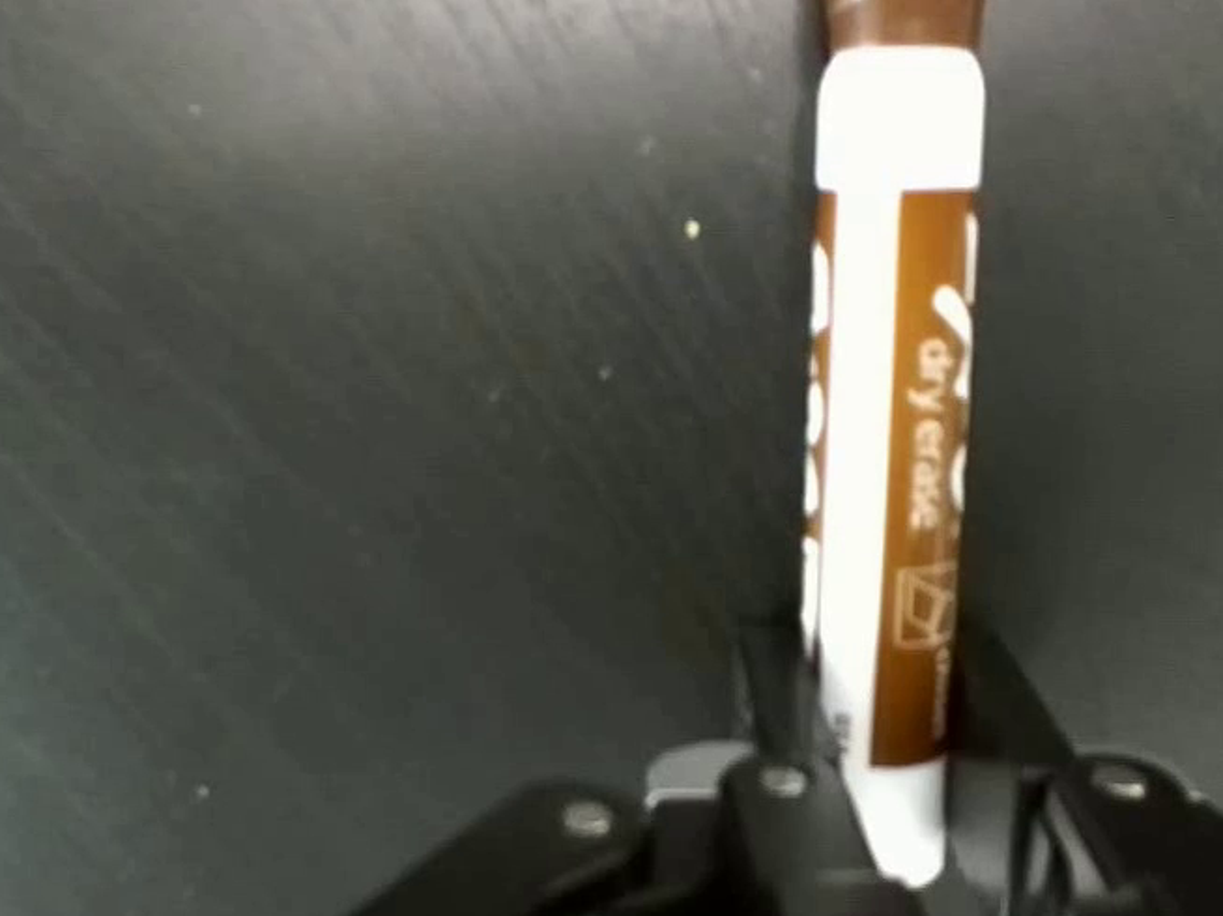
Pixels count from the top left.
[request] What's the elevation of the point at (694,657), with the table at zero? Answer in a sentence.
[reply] The point at (694,657) is 0.0 cm above the table.
